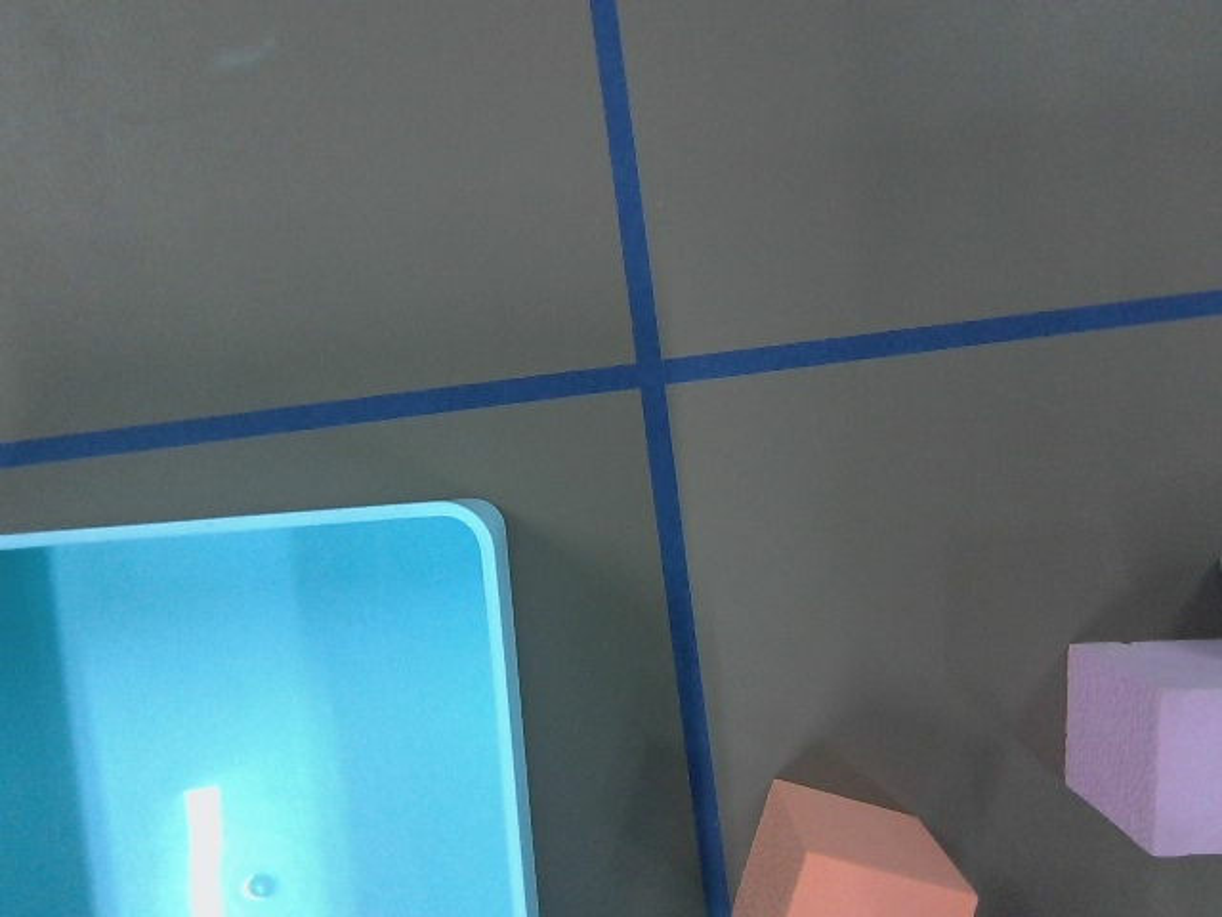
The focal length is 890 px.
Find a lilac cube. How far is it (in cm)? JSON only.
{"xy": [1156, 746], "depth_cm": 30.3}
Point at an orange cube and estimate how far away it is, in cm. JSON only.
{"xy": [852, 860], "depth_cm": 30.6}
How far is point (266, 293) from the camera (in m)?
0.351
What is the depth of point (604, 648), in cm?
36.1
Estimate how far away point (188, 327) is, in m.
0.352
